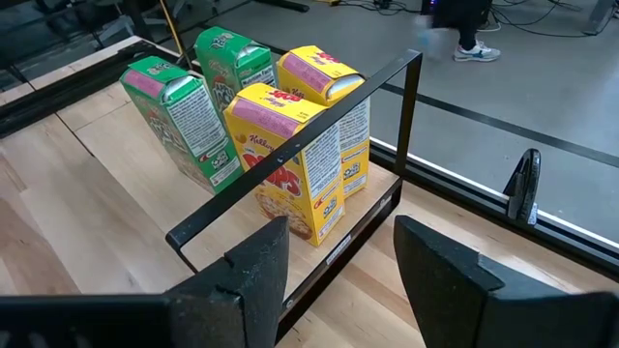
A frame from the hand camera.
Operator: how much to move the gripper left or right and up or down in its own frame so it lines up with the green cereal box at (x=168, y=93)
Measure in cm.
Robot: To line the gripper up with the green cereal box at (x=168, y=93) in its own frame, it should move 12.4 centimetres to the left and 2.9 centimetres up.
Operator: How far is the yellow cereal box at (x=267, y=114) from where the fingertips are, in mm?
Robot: The yellow cereal box at (x=267, y=114) lies roughly 118 millimetres from the fingertips.
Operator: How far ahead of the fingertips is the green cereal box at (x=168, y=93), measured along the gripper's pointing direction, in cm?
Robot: The along-axis distance from the fingertips to the green cereal box at (x=168, y=93) works out to 15.3 centimetres.
